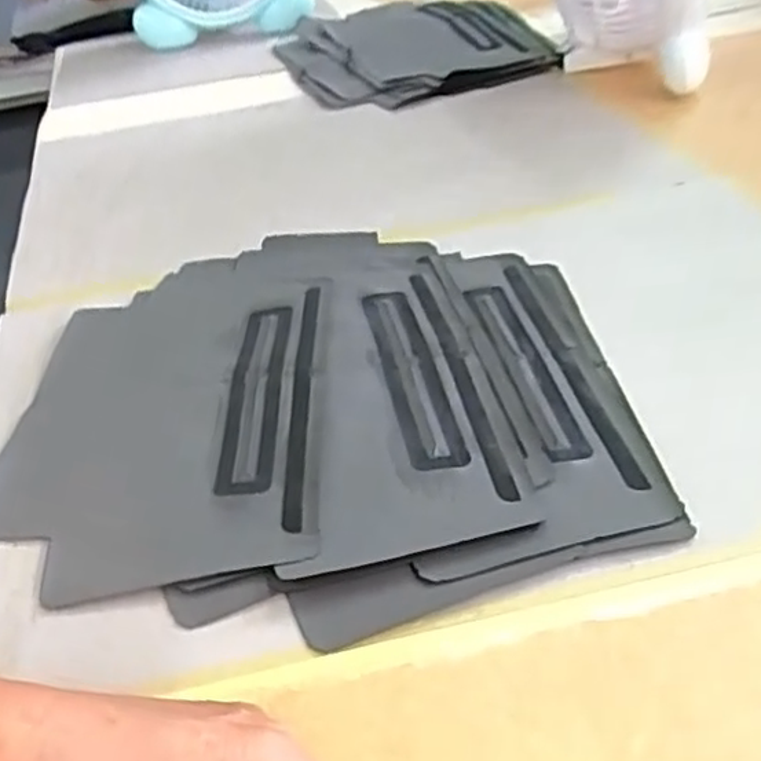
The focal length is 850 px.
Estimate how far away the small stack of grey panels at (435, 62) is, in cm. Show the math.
Endpoints: (291, 79), (540, 33)
True span ≈ 28.1 cm
Span in the image = √((540 - 291)² + (79 - 33)²) = 253 px
Distance = focal length × true span / span in the image = 850 × 28.1 / 253 = 94.4 cm
